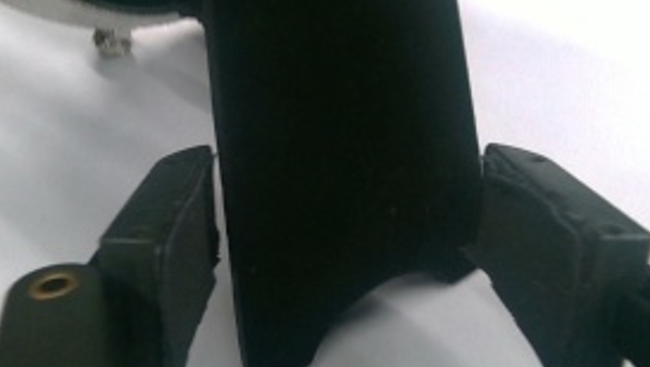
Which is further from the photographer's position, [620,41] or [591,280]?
[620,41]

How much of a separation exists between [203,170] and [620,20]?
0.589 feet

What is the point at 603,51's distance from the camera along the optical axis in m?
0.185

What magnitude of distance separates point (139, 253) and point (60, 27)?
130 millimetres

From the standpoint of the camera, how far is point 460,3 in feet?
0.620

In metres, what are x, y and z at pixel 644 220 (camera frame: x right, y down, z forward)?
(0.089, 0.010, 0.150)

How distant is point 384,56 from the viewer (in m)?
0.098

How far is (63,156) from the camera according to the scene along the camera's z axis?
139 millimetres

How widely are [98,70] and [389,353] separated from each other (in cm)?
11.6

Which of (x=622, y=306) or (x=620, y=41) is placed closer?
(x=622, y=306)

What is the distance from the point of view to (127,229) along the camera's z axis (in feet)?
0.226

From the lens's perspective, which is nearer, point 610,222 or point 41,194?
point 610,222

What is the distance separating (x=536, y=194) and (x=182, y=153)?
0.060 metres

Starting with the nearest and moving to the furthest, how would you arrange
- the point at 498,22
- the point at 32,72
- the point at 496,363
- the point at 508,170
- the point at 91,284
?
the point at 91,284 → the point at 508,170 → the point at 496,363 → the point at 32,72 → the point at 498,22

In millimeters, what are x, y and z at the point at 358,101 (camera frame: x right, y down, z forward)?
(6, -15, 96)

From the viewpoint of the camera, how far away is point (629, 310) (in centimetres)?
7.0

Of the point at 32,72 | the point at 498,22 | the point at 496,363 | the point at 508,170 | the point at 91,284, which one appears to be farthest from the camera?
the point at 498,22

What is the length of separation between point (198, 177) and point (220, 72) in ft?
0.062

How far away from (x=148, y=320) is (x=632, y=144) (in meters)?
0.156

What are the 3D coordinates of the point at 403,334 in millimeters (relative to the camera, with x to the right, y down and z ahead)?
(18, 36, 126)

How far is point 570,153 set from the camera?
160 mm

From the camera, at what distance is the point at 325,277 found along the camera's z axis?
95mm

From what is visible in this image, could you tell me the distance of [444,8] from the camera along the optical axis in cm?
10.3
